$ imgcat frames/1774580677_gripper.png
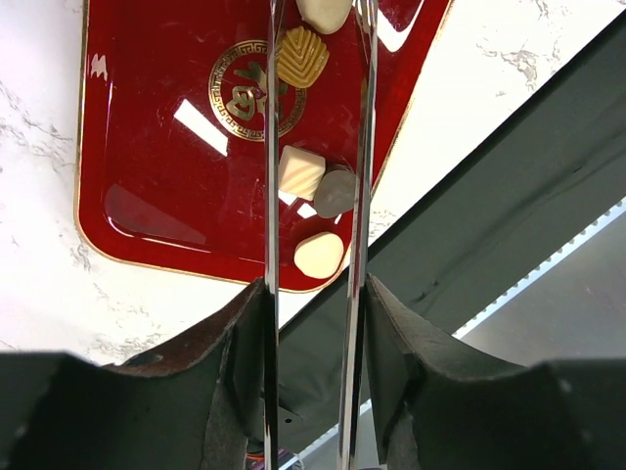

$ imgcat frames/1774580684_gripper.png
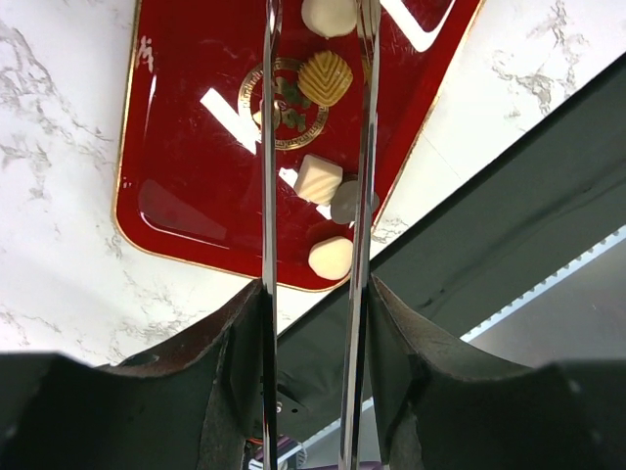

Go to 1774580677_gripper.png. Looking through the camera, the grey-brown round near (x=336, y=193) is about 234 mm away.
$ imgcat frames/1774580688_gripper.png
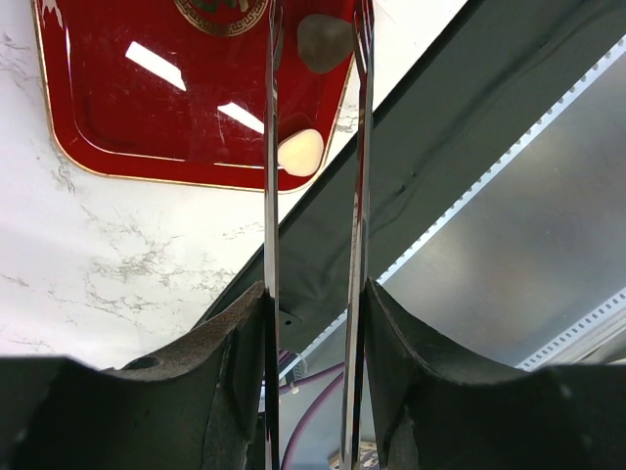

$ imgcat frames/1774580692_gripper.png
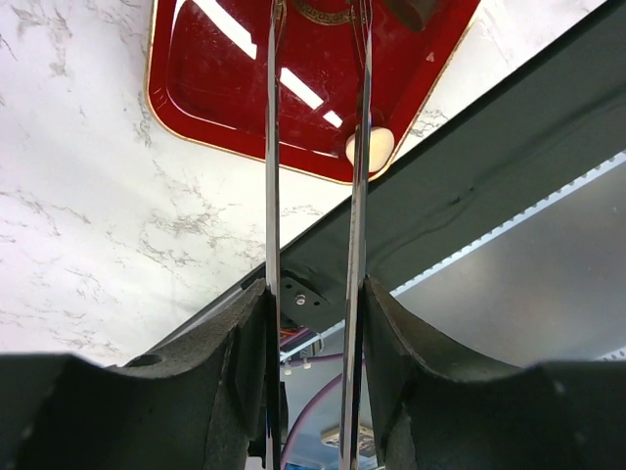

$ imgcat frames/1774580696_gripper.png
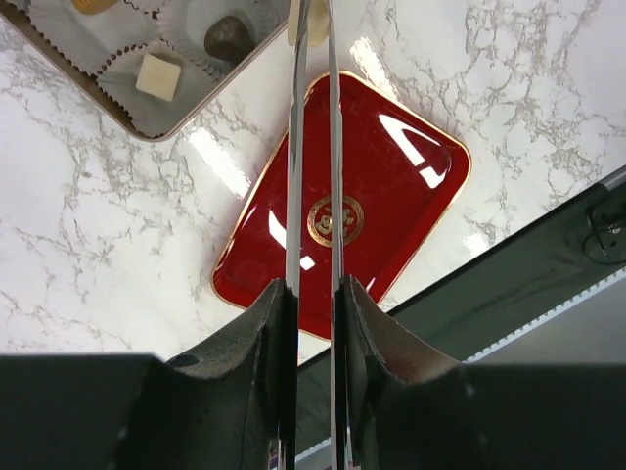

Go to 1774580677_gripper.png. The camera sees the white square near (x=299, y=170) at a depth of 228 mm.
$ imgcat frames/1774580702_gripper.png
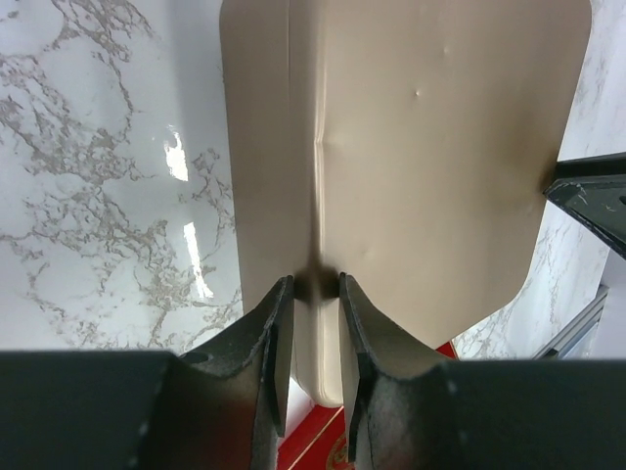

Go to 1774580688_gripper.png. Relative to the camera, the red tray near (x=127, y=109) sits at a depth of 236 mm.
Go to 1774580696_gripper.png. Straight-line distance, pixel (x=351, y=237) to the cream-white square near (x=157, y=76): 217 mm.
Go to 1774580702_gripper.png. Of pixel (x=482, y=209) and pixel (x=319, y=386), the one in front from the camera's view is pixel (x=319, y=386).
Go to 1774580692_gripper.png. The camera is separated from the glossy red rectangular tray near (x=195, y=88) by 247 mm.
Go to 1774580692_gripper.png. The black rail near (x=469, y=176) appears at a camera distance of 310 mm.
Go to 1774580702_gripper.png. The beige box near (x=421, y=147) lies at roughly 149 mm from the camera.
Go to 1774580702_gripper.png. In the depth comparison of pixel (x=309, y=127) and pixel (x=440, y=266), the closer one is pixel (x=309, y=127).
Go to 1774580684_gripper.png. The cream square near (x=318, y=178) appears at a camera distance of 245 mm.
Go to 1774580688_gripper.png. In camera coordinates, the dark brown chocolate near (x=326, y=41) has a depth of 221 mm.
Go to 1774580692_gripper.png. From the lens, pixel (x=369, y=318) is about 119 mm away.
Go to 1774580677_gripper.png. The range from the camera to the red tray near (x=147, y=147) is 224 mm.
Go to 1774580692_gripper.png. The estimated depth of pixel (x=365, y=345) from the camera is 127 mm.
